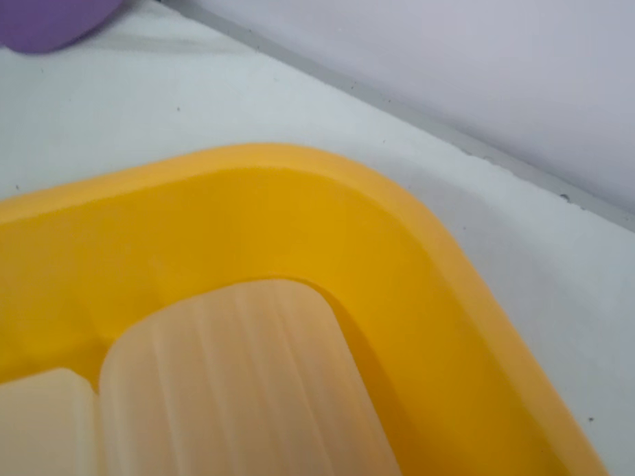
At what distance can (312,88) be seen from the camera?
0.251 metres

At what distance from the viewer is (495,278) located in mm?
190

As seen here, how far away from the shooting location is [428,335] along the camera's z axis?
119 millimetres

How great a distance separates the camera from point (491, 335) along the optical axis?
101 millimetres

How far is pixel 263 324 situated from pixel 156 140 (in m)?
0.123

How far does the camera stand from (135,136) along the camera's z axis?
230 millimetres

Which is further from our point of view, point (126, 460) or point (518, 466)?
point (126, 460)

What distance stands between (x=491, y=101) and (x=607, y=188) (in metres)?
0.070

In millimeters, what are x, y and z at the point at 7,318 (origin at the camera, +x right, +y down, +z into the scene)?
(-94, 23, 136)

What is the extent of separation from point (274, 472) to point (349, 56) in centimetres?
22.7

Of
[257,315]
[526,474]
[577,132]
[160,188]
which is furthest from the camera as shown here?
[577,132]

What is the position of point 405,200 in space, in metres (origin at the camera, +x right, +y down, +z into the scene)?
(0.022, -0.009, 0.119)

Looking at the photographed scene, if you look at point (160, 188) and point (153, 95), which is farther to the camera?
point (153, 95)

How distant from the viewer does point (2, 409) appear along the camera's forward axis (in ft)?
0.440

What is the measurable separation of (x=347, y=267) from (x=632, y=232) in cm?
14.0

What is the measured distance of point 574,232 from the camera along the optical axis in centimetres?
20.3

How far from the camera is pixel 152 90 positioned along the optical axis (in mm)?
249
